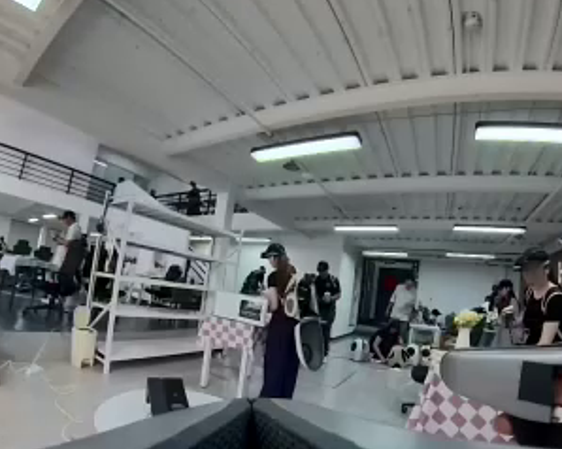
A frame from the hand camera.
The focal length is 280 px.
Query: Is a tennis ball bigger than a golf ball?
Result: Yes, a tennis ball is bigger than a golf ball.
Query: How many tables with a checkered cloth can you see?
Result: There are two tables with a checkered cloth.
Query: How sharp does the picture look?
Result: Rather soft and low-resolution.
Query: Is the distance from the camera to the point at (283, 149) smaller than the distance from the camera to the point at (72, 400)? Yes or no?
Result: no
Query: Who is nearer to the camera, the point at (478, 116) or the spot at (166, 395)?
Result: the spot at (166, 395)
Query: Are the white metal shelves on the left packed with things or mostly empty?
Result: The white metal shelves are mostly empty.
